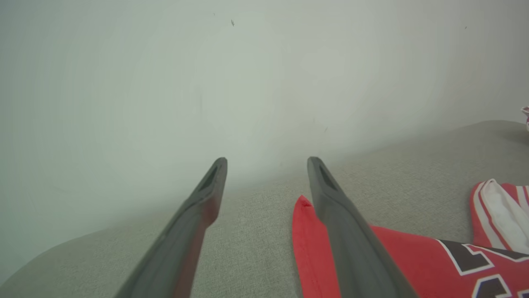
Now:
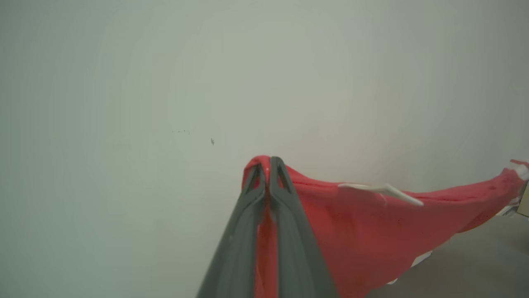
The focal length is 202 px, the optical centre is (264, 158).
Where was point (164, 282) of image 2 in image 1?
[211, 136]
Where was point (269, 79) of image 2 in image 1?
out of view
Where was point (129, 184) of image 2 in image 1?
[181, 54]
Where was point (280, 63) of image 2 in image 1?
out of view
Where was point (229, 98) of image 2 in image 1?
out of view
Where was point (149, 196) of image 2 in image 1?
[195, 65]
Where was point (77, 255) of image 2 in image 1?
[152, 109]
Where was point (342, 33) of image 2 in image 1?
out of view
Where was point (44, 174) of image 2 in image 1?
[124, 44]
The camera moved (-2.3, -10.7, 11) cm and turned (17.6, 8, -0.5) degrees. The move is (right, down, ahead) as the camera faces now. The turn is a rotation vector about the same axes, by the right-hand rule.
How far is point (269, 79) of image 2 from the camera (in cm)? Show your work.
In image 1: out of view, so can't triangulate
Estimated depth ≈ 29.1 cm
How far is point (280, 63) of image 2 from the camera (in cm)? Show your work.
In image 1: out of view, so can't triangulate
Estimated depth ≈ 29.1 cm
